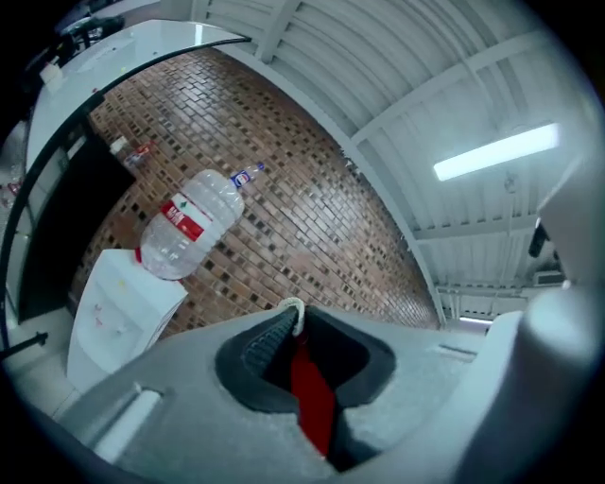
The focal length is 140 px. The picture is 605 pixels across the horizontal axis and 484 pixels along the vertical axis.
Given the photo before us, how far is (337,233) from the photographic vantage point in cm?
110.5

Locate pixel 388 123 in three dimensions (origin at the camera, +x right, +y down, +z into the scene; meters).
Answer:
(0.899, -1.217, 1.124)

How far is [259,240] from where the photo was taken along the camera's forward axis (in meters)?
0.82

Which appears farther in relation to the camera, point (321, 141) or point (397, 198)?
point (397, 198)

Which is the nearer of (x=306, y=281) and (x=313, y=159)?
(x=306, y=281)

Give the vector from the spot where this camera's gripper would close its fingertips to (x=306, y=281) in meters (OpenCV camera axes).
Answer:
(0.021, 0.234, 0.833)

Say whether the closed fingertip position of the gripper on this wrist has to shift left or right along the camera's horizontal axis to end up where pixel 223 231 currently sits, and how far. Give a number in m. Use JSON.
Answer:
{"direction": "left", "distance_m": 0.326}

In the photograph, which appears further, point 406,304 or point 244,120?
point 406,304

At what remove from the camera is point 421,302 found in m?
1.88

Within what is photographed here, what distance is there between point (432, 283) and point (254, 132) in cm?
361.2

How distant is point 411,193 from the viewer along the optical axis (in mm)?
1578

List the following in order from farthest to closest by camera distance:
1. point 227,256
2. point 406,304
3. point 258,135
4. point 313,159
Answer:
point 406,304, point 313,159, point 258,135, point 227,256

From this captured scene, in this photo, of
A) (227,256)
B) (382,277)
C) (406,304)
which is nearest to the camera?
(227,256)

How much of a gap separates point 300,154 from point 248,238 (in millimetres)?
748

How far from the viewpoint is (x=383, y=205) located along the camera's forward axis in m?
1.46

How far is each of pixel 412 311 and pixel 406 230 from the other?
124.4 cm

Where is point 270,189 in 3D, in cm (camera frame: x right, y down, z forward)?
(-20.4, -31.8, 88.2)

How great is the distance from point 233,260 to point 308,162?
2.922 ft

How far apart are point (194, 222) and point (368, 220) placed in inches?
52.79

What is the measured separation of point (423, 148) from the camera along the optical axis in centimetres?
110.3

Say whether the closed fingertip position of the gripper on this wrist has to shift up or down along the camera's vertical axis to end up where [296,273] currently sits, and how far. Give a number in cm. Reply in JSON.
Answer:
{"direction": "down", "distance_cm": 17.4}

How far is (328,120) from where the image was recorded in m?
1.22

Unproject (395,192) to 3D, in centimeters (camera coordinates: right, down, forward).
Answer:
(127.9, -64.0, 171.4)

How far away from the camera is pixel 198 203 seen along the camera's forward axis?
0.41 metres

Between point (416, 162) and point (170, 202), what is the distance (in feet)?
6.88

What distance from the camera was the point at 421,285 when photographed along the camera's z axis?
1.88 meters

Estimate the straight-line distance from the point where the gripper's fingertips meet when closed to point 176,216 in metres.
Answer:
0.50
